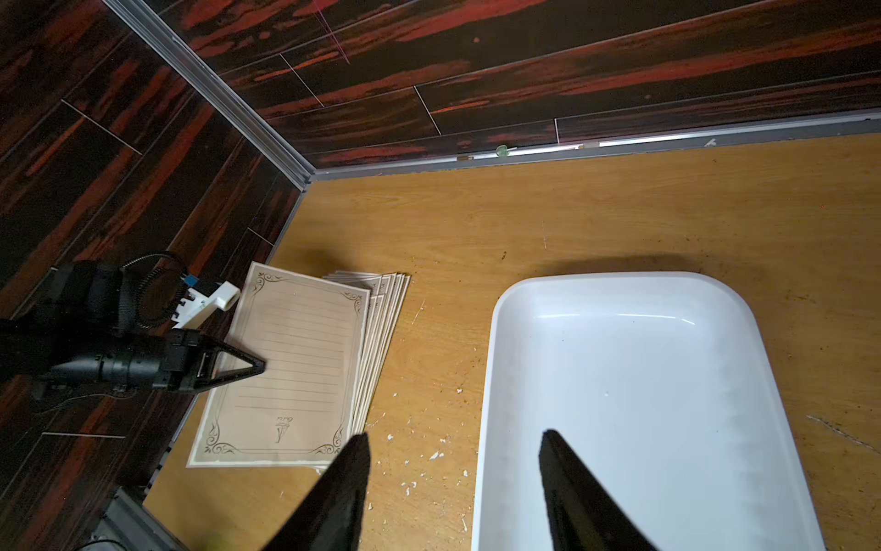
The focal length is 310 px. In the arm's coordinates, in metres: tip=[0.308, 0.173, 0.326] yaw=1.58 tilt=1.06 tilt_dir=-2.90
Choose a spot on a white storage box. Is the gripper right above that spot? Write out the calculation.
White storage box: pixel (496, 344)
Where the gripper would land: (553, 471)
Error right in the image ≈ -0.040 m
Error up in the image ≈ 0.120 m
Image right, in the arm's axes = (cos(yaw), sin(yaw)) = (cos(1.58), sin(1.58)) = (-0.009, 1.000)
Image up, in the arm's axes = (-sin(yaw), cos(yaw)) = (-1.000, -0.009)
Move = error right · image right + error up · image up = -0.040 · (-0.009, 1.000) + 0.120 · (-1.000, -0.009) = (-0.120, -0.041) m
Target = tip + move = (0.308, 0.173) + (-0.120, -0.041) = (0.188, 0.132) m
Length of the move = √((-0.120)² + (-0.041)²) = 0.127 m
Lined up (within 0.02 m)? 0.127 ≥ 0.02, so no
